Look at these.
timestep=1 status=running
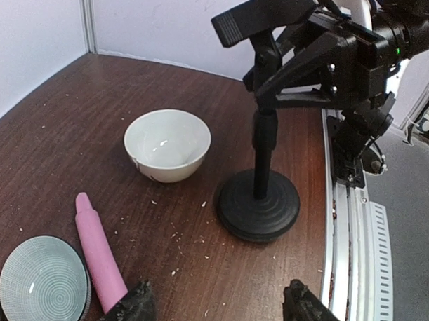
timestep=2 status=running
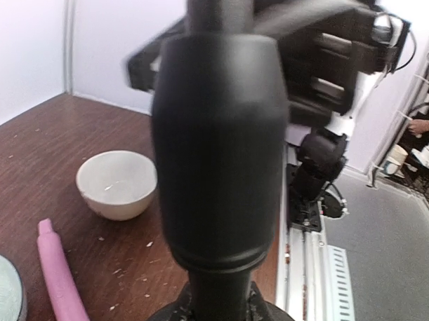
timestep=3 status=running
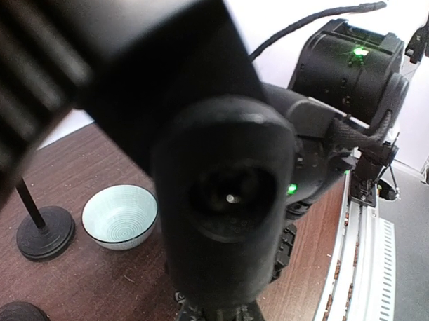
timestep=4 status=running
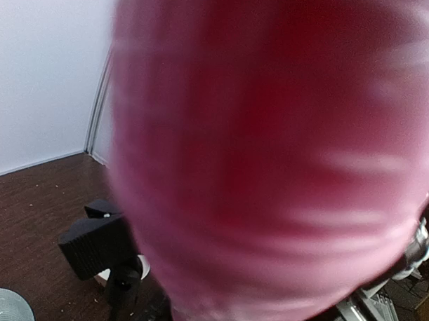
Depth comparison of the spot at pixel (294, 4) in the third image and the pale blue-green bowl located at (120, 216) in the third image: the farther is the spot at pixel (294, 4) in the third image.
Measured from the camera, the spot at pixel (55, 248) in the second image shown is 227 mm away.
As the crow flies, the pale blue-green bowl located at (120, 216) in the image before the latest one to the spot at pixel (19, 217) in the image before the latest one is 223 mm.
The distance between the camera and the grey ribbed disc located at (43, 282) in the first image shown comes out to 192 mm.
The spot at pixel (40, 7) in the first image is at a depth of 412 mm.
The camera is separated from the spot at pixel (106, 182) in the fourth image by 683 mm.
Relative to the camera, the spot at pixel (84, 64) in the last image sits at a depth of 658 mm.
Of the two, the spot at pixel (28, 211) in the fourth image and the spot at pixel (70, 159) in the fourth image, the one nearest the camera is the spot at pixel (28, 211) in the fourth image.
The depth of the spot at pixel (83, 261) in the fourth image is 102 mm.
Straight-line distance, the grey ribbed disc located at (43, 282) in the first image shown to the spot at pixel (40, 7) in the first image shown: 634 mm.
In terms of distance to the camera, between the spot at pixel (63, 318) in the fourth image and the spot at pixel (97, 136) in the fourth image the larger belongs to the spot at pixel (97, 136) in the fourth image.
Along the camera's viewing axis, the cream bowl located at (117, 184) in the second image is 352 mm out.
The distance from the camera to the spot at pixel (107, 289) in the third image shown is 260 mm.
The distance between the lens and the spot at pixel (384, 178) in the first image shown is 397 mm.
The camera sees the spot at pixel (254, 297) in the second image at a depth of 74 mm.
